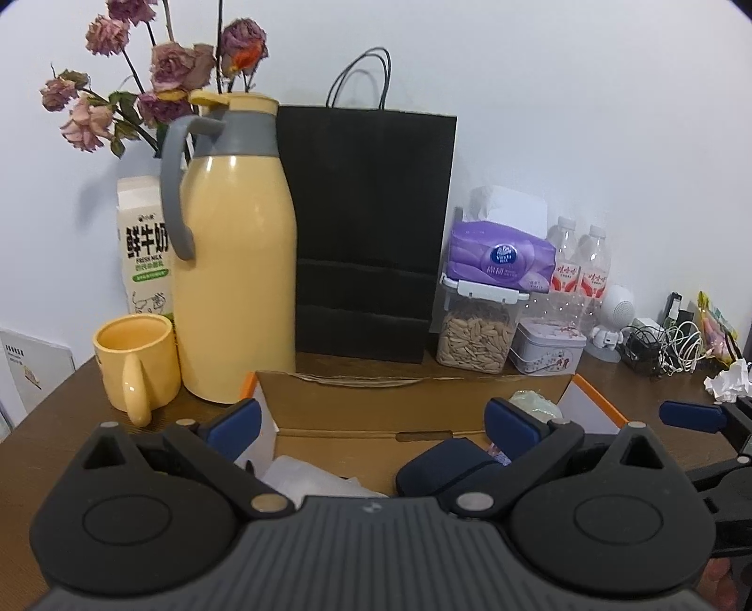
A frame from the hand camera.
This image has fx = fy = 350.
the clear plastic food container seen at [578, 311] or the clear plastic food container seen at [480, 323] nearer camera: clear plastic food container seen at [480, 323]
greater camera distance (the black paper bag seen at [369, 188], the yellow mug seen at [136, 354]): black paper bag
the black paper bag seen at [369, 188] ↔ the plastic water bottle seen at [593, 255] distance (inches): 15.4
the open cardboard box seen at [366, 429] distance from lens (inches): 12.7
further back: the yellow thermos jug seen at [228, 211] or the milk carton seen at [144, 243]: milk carton
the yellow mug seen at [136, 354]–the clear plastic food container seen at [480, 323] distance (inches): 15.7
